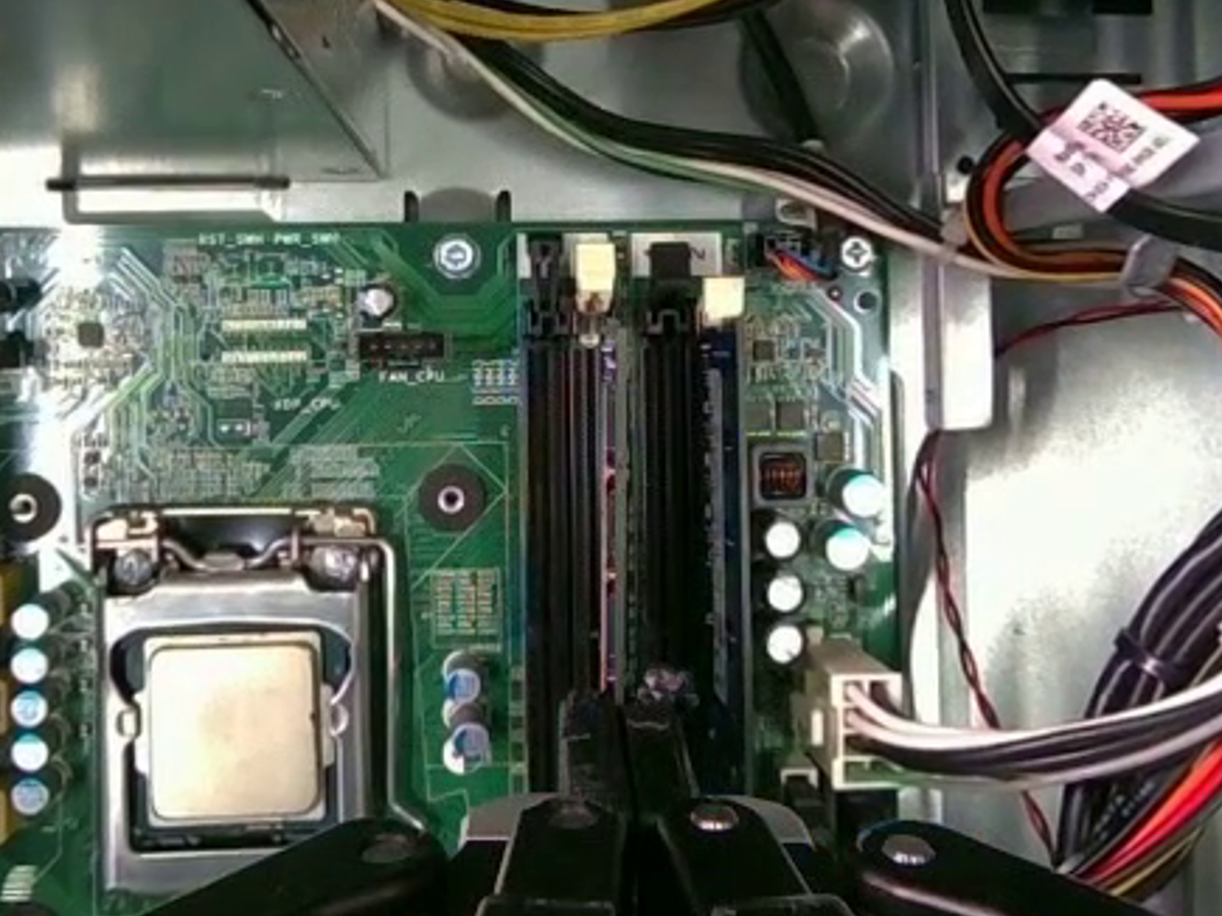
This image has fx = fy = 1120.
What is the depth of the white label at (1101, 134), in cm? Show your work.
Physical size ≈ 1.3 cm
Endpoints: (1072, 105), (1147, 181)
Apparent size = √((1147 - 1072)² + (181 - 105)²) = 107 px
Distance from the camera = focal length × physical size / apparent size = 1120 × 1.3 / 107 = 13.6 cm
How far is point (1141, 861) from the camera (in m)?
0.151
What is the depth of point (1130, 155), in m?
0.131
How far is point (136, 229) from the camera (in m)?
0.198
